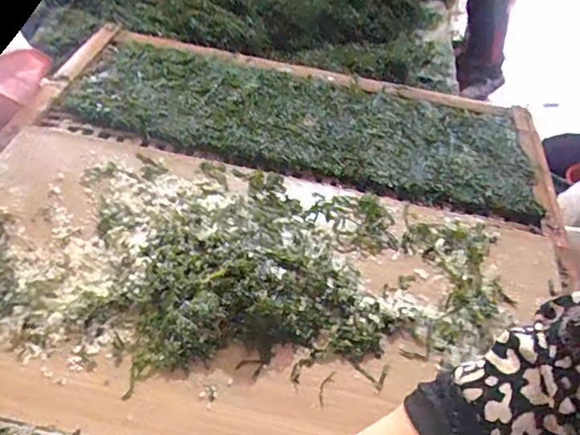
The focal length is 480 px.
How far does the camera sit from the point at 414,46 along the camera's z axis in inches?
55.21

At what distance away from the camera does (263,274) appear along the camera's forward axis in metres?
0.48

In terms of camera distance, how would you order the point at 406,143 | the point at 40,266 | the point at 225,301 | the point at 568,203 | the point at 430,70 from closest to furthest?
the point at 225,301
the point at 40,266
the point at 406,143
the point at 430,70
the point at 568,203

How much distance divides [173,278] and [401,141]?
0.44 m

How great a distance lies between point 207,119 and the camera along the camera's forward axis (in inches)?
28.43

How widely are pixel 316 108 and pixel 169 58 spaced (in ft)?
0.89

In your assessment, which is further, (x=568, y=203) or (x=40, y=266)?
(x=568, y=203)

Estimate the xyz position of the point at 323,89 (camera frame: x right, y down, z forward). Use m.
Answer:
(0.058, -0.222, 0.834)

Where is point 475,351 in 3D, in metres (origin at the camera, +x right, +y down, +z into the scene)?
(0.190, 0.137, 0.491)

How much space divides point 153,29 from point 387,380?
35.02 inches

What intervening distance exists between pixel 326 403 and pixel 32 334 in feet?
0.94

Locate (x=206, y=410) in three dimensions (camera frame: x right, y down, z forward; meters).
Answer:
(-0.075, 0.173, 0.431)

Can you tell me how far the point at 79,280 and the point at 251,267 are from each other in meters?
0.18

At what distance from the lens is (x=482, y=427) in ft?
1.04

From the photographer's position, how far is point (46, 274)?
1.606ft

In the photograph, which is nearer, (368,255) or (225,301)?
(225,301)

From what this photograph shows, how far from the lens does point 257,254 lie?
498 millimetres

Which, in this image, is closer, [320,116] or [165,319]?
[165,319]

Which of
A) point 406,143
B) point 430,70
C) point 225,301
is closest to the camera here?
point 225,301

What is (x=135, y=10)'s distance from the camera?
1.05m

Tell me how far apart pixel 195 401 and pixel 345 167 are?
1.297 ft

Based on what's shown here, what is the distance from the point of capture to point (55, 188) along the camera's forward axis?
1.916 ft

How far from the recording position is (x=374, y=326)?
49.2 cm
